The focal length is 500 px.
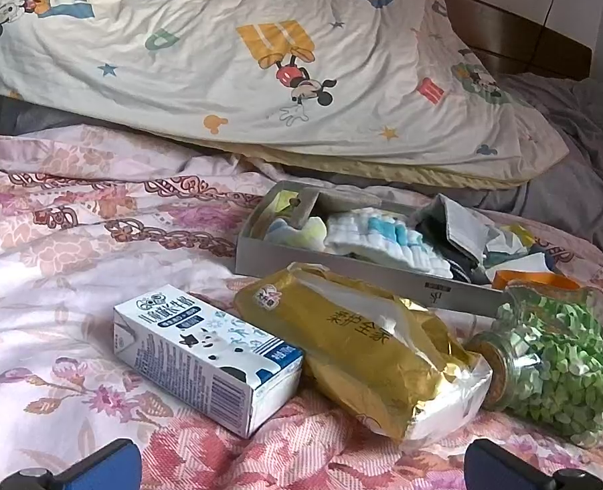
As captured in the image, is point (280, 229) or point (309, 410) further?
point (280, 229)

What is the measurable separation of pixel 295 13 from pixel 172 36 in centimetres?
21.4

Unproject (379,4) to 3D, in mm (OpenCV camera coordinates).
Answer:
(144, -464, 866)

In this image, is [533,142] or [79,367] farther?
[533,142]

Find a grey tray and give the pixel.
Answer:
[351, 270]

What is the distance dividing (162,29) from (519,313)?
664mm

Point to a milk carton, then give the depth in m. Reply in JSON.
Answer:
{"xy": [207, 361], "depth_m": 0.268}

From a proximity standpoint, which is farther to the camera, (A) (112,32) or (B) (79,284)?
(A) (112,32)

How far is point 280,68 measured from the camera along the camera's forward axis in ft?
2.399

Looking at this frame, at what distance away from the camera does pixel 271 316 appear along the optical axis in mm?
321

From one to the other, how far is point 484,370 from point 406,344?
0.056 metres

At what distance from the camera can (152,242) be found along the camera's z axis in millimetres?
491

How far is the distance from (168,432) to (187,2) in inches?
28.83

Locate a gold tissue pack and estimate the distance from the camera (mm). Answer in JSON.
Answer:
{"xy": [364, 353], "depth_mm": 279}

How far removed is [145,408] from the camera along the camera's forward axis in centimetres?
26.2

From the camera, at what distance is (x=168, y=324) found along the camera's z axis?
11.63 inches

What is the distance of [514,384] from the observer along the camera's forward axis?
306 millimetres

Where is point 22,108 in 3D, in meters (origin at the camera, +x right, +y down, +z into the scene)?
(-0.441, -0.233, 0.689)

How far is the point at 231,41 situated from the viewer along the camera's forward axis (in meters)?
0.731

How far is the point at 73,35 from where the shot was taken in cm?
66.5
